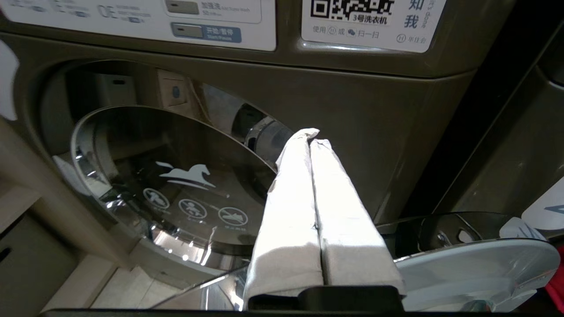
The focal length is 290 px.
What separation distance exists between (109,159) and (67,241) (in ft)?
2.027

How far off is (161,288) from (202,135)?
0.843 metres

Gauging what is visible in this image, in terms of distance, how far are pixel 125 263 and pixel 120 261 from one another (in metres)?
0.018

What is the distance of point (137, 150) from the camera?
433 millimetres

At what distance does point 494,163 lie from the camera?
1.005ft

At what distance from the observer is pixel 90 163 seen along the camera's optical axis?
47.3cm

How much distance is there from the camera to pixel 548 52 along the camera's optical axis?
0.225 m

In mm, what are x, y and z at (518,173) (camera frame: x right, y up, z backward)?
(243, -13, -293)

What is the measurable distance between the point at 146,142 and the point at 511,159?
44.3cm

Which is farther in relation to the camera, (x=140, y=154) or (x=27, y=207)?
(x=27, y=207)

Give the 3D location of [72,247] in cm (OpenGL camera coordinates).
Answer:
(-67.5, -28.1, -92.7)

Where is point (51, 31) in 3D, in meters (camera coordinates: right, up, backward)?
(-0.212, 0.119, -0.266)

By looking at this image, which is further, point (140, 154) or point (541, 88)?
point (140, 154)

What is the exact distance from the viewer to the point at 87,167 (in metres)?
0.481

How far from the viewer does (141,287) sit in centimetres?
100.4

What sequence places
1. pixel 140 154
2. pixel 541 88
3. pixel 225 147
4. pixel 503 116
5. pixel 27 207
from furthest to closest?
pixel 27 207 → pixel 140 154 → pixel 225 147 → pixel 503 116 → pixel 541 88

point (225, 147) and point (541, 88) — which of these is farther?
point (225, 147)

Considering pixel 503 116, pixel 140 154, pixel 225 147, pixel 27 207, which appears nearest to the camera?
pixel 503 116

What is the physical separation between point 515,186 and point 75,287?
1.216m

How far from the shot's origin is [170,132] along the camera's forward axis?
1.241 ft

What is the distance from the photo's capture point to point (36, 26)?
265mm

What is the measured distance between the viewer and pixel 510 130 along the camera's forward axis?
27.7 cm

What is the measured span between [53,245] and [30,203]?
13.10 inches
